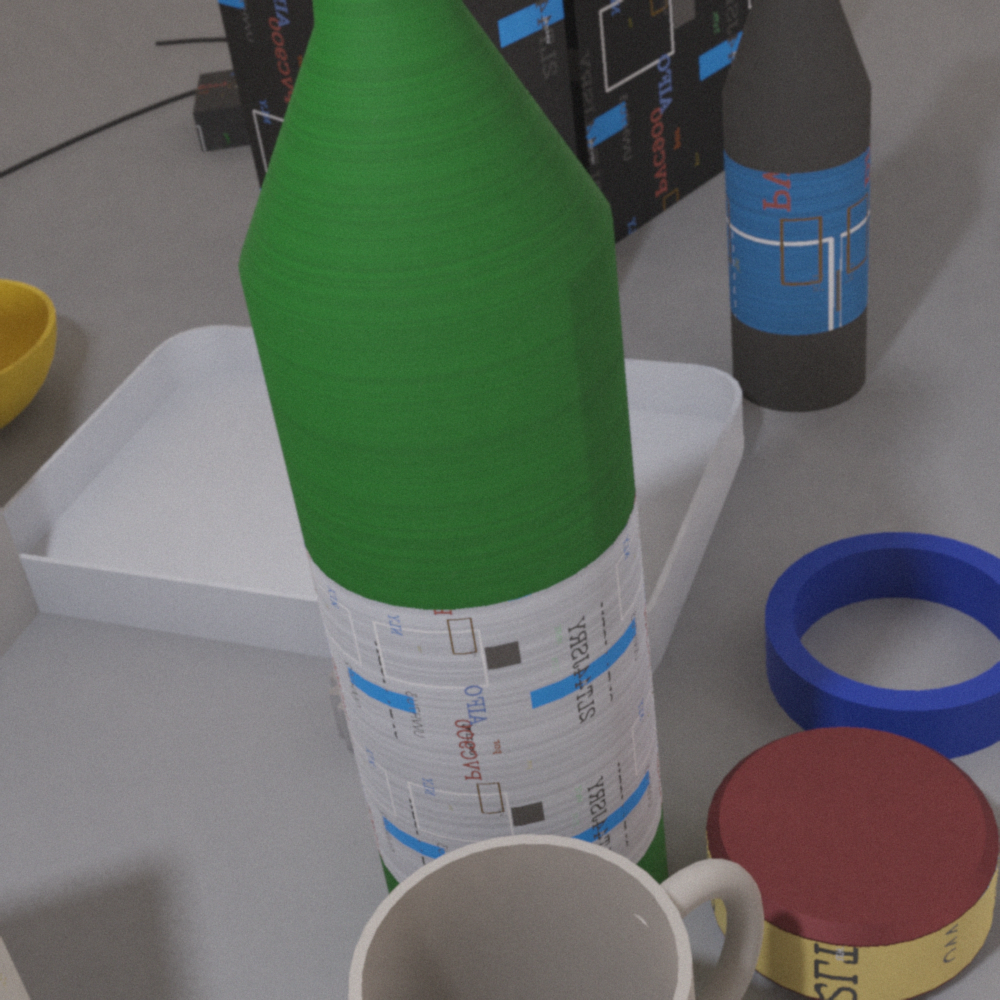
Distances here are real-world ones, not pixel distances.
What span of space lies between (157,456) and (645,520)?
235mm

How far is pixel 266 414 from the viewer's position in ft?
2.474

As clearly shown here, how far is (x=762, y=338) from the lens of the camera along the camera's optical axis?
693 millimetres

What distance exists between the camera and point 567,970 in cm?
42.7

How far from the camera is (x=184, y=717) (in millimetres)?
594

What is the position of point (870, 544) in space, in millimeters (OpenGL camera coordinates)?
(137, -16, -590)

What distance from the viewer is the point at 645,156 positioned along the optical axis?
0.851 metres

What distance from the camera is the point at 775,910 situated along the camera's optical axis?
0.450 m

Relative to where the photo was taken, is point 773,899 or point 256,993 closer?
point 773,899

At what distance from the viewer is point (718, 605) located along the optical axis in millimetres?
610

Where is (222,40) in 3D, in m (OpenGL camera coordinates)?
(-0.207, 0.343, -1.191)

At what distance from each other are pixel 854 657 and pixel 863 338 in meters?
0.183

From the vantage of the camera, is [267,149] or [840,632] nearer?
[840,632]

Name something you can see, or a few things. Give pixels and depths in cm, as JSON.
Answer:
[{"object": "can", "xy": [859, 862], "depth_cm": 45.8}]

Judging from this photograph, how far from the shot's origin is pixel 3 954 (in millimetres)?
415

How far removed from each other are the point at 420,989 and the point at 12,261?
0.640m

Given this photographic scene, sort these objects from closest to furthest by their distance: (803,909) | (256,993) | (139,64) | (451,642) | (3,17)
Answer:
(451,642) < (803,909) < (256,993) < (139,64) < (3,17)

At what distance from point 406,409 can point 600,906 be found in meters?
0.143
